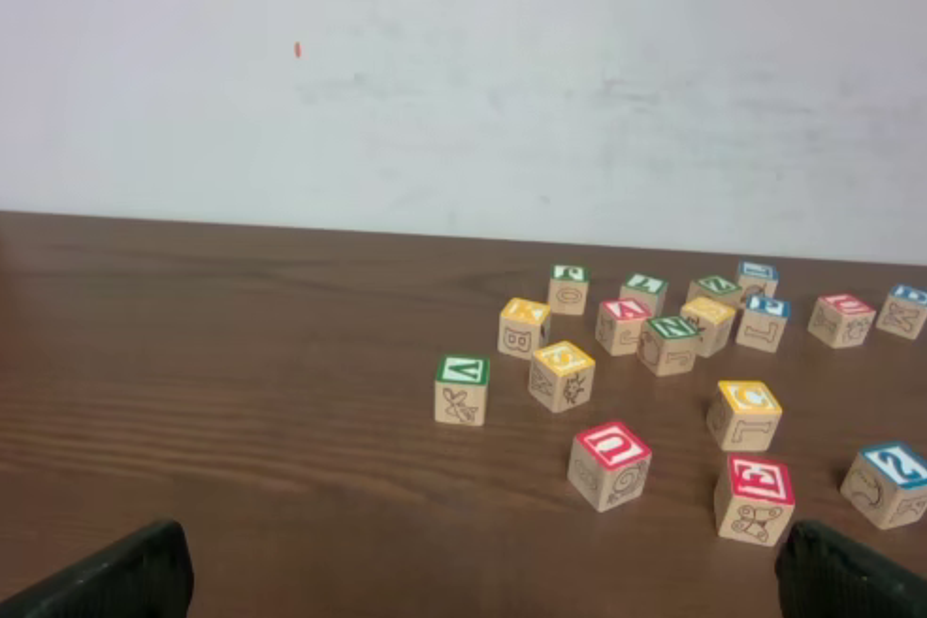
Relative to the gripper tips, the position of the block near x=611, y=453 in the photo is higher.
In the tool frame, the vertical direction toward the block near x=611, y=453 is down.
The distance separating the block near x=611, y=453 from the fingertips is 9.1 inches.
